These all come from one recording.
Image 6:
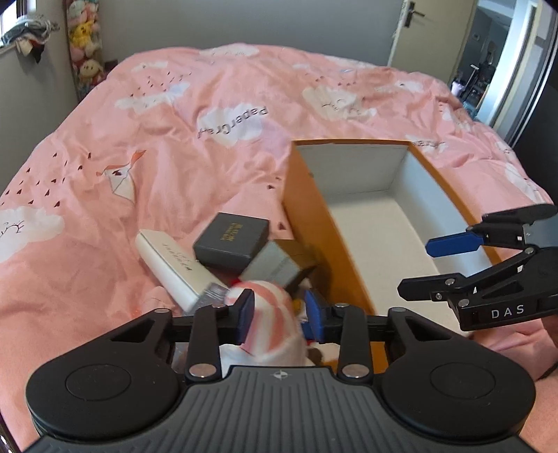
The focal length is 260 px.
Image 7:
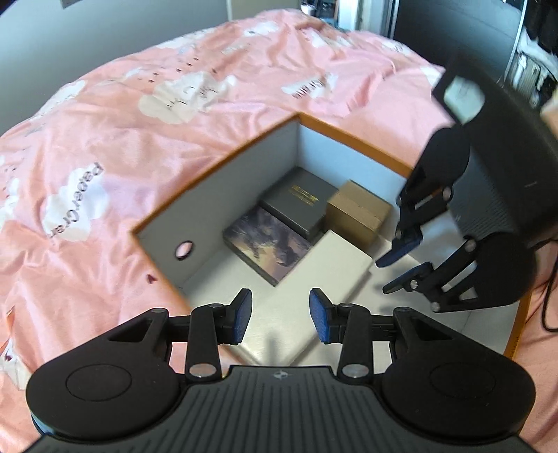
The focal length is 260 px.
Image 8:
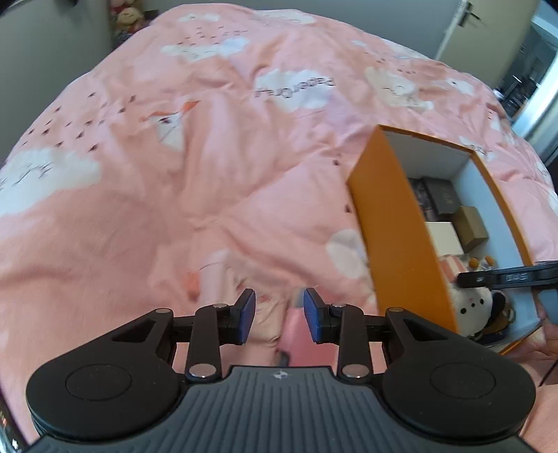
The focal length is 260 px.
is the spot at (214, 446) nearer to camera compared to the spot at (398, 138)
Yes
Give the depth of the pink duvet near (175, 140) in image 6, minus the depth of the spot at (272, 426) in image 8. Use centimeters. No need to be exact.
40
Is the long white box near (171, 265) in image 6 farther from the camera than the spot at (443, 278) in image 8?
Yes
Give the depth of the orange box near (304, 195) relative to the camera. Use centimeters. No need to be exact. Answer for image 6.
31
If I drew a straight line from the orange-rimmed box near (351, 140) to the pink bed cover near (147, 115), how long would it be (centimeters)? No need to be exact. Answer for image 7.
33
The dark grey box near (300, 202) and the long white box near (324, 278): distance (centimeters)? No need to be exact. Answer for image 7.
9
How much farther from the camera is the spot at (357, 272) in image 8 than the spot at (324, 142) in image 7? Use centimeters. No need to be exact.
4
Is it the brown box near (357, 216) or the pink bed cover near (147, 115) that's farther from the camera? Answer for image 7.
pink bed cover
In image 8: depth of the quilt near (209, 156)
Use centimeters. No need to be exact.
33
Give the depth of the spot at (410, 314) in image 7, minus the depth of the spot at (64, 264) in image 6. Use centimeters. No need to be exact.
-11
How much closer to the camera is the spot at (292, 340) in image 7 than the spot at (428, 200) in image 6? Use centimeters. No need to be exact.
15
